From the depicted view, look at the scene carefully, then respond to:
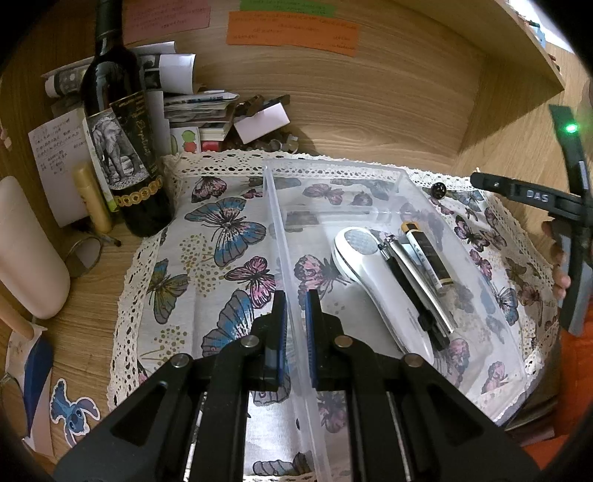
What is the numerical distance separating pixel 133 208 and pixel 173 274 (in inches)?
3.52

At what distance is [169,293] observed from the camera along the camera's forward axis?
0.588ft

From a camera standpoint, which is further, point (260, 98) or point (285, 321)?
point (260, 98)

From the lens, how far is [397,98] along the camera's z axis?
33.4 cm

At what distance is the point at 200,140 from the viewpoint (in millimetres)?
245

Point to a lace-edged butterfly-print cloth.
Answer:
(222, 237)

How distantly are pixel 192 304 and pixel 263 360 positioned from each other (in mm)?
130

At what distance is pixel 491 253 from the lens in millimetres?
268

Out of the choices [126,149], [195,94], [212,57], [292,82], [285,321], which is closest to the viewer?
[285,321]

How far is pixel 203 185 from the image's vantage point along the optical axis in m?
0.273

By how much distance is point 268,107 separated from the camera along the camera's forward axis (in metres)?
0.269

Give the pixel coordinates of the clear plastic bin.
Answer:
(280, 235)

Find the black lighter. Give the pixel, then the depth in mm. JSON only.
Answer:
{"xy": [426, 255], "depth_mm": 174}

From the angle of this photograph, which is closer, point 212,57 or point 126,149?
point 126,149

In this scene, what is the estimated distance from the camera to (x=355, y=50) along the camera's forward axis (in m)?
0.267

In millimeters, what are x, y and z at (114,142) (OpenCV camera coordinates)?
(-166, -89, 144)

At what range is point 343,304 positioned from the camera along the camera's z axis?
0.630 feet

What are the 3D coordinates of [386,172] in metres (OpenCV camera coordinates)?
(0.096, -0.071, 0.222)

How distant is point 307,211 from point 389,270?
12.2cm

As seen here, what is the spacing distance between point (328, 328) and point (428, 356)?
120 mm

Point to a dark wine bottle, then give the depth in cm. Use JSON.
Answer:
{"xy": [122, 148], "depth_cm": 15.3}
